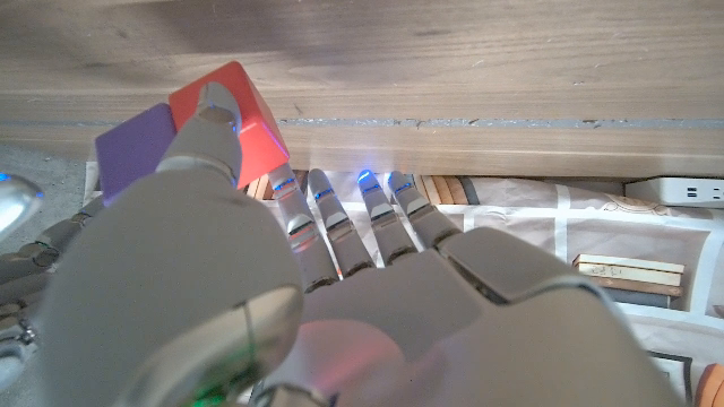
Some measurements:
What's the camera depth reading for the table @ (x=454, y=68), in centimeters? -> approximately 19.2cm
What's the camera depth reading for the purple block @ (x=129, y=147), in centimeters? -> approximately 11.6cm
What's the camera depth reading for the red block @ (x=244, y=107), in centimeters? -> approximately 11.7cm
What's the camera depth reading for the spot at pixel (x=123, y=18), in centimeters? -> approximately 16.9cm
What's the camera depth reading for the spot at pixel (x=527, y=162), in centimeters? -> approximately 39.6cm
